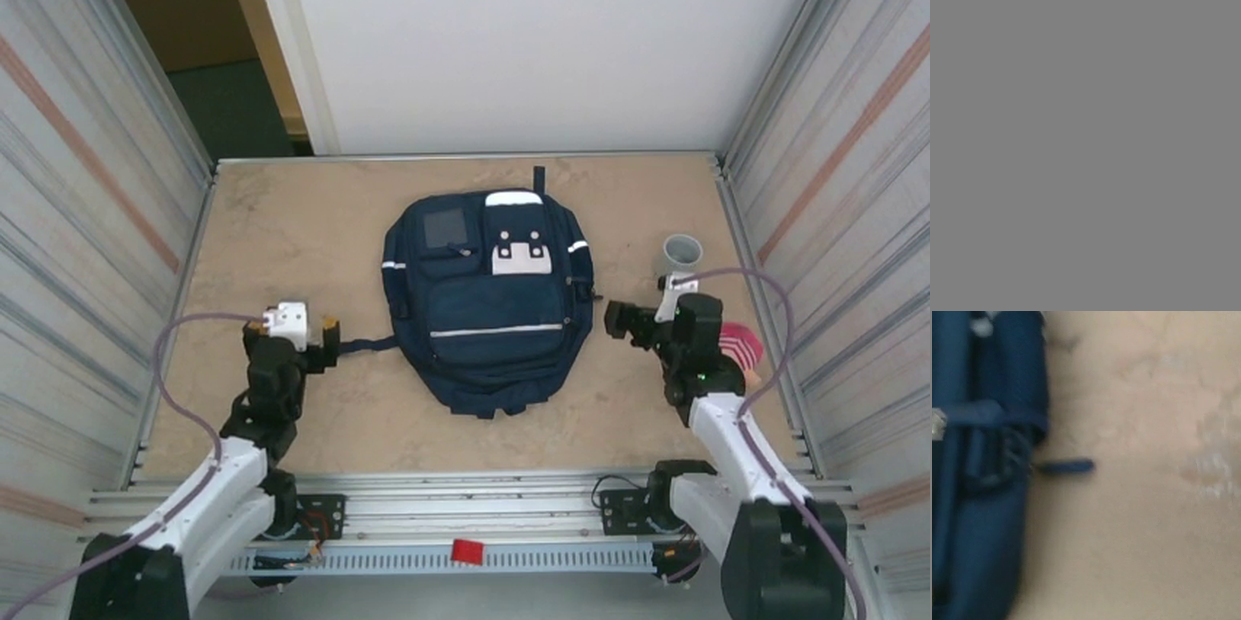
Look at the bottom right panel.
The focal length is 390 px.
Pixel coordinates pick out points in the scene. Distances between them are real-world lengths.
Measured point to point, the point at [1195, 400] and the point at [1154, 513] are three inches apart.
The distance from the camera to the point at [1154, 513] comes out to eight inches.
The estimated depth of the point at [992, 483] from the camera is eight inches.
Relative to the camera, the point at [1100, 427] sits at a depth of ten inches.
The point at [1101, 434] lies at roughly nine inches from the camera.
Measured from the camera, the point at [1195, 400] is nine inches away.
